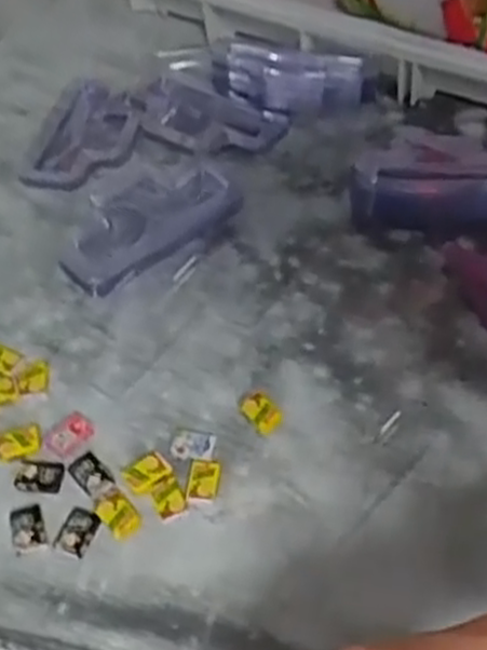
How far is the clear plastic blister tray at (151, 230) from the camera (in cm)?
61.1
